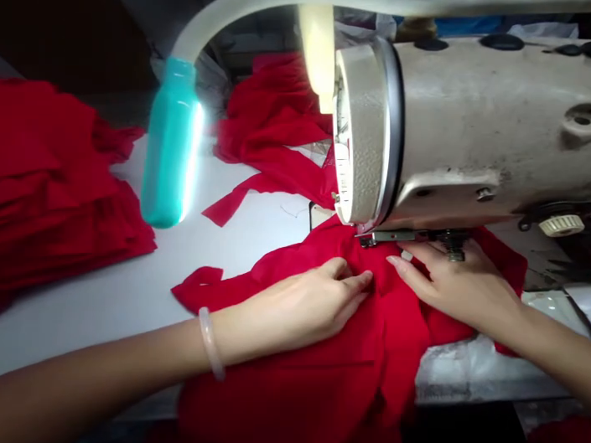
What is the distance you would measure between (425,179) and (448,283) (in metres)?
0.16

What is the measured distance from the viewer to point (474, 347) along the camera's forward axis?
0.735ft

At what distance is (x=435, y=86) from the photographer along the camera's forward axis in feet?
0.30

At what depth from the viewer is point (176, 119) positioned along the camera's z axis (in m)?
0.11

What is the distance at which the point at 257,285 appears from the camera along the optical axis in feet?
0.92

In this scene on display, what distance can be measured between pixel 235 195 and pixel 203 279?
161 mm

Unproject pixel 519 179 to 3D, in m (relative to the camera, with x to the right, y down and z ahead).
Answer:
(0.094, -0.024, 0.100)

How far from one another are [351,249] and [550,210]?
0.21m

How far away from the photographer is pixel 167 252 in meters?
0.34

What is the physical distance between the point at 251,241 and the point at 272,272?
6.9 centimetres

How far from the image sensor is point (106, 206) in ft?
1.03

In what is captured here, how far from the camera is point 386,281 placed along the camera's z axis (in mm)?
267

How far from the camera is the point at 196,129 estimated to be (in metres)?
0.48

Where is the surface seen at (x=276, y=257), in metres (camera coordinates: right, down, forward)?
(-0.021, 0.056, 0.307)

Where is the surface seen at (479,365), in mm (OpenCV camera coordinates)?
(175, 182, 215)

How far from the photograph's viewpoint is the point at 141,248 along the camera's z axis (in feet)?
1.09

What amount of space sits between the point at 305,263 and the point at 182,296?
136 mm
